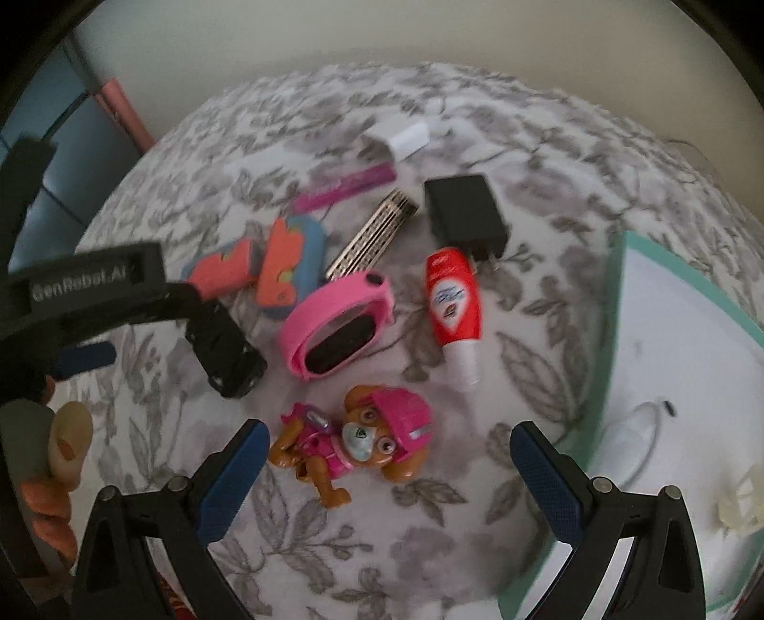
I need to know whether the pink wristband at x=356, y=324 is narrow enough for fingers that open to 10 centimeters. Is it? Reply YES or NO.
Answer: YES
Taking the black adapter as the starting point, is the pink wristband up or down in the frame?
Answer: down
